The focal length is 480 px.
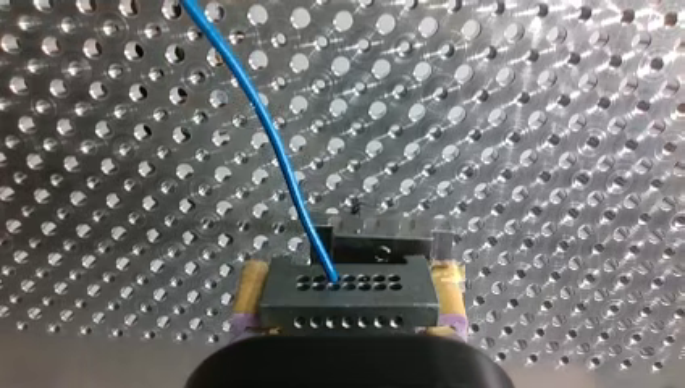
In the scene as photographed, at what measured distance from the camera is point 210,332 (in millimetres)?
303

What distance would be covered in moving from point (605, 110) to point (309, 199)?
0.510 ft

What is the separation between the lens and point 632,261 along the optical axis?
10.83 inches

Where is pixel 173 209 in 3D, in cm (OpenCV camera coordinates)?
(-9.4, 0.1, 26.9)

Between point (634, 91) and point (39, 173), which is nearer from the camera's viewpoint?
point (634, 91)

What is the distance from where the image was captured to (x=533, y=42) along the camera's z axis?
22.9 centimetres

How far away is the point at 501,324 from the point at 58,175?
26.5cm

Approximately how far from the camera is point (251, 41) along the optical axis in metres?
0.232

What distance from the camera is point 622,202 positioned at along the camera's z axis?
0.261 meters

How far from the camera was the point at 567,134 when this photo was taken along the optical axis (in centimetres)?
24.6

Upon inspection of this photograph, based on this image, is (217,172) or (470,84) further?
(217,172)

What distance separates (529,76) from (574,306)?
0.141m

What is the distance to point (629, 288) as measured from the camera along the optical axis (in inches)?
11.12

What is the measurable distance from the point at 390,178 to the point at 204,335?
15.3 cm

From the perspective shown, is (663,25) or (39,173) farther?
(39,173)

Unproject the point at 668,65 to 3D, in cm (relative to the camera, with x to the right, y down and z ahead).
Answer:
(15.4, -6.8, 23.1)

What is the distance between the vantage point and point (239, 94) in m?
0.242

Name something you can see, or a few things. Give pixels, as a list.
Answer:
- black connector [348, 285]
